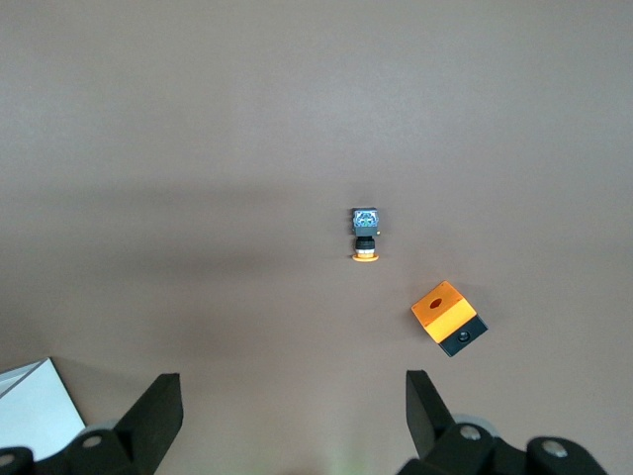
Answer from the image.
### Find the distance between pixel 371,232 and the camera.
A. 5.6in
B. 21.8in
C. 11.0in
B

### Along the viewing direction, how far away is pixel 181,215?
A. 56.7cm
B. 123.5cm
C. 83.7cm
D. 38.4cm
A

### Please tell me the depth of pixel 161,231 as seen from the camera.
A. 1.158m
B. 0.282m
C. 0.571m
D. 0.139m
C

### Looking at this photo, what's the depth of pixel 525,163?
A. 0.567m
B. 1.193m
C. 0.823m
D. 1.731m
A

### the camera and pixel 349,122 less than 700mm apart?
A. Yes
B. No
A

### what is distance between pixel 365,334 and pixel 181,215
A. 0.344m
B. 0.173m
A

